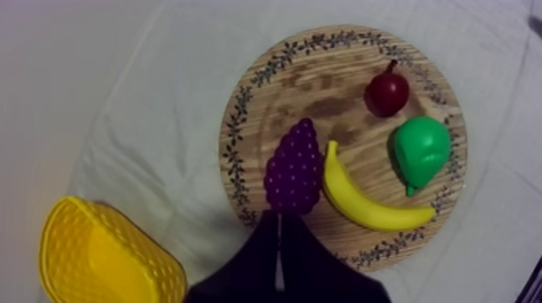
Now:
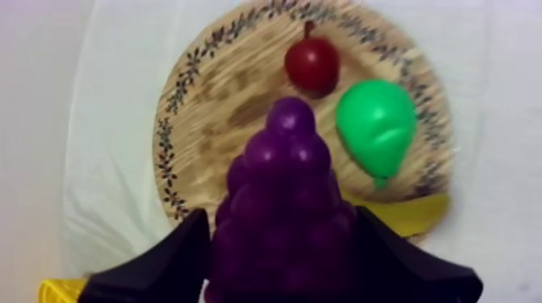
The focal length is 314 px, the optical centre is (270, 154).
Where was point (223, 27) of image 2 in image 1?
[324, 35]
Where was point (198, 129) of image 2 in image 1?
[276, 106]
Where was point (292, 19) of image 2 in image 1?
[380, 52]
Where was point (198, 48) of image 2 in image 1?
[296, 42]
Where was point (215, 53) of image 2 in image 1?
[311, 52]
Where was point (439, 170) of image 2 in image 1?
[450, 196]
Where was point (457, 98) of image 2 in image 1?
[474, 151]
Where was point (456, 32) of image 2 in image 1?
[487, 106]
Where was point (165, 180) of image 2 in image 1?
[230, 139]
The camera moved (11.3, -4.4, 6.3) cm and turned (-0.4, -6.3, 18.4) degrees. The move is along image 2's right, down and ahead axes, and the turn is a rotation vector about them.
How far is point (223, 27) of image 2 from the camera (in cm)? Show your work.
In image 1: (324, 35)
Lens distortion: too large to triangulate
Depth by eye ≈ 32.4 cm
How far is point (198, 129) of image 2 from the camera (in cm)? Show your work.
In image 1: (276, 106)
Lens distortion: small
Corrected for the turn = (276, 106) rotated by (0.4, 6.3, -18.4) degrees = (294, 99)
Disparity in x = 294 - 198 = 96 px
Pixels from centre = 294 - 270 = 24 px
Depth = (focal length * move right - pixels from centre * move ahead) / disparity = (314 * 11.3 - 24 * 6.3) / 96 = (3548.2 - 151.2) / 96 = 3397 / 96 = 35.4 cm
